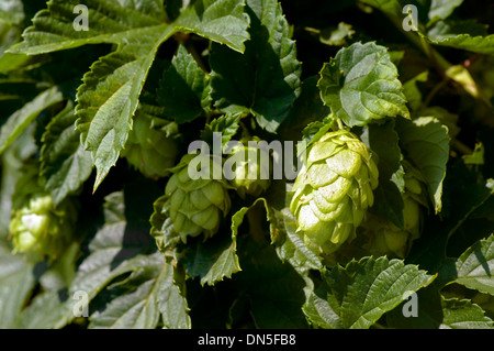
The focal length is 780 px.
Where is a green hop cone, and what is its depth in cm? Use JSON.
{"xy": [334, 190], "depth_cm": 24.3}
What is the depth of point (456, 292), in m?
0.272
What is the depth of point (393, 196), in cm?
25.6
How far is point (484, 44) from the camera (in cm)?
26.8
